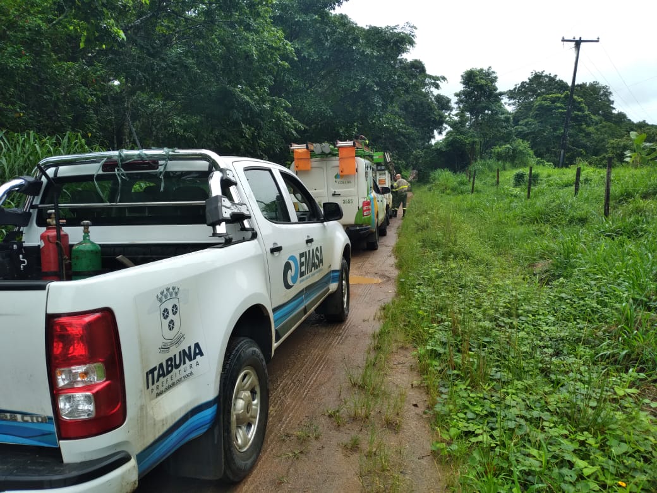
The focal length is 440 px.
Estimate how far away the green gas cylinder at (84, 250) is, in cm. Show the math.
Edge pixels: (85, 220), (85, 278)
True size ~ 34.1 cm
Size in the image = 278 - 220 = 58 px
Depth = focal length * true size / size in the image = 440 * 34.1 / 58 = 258.7 cm
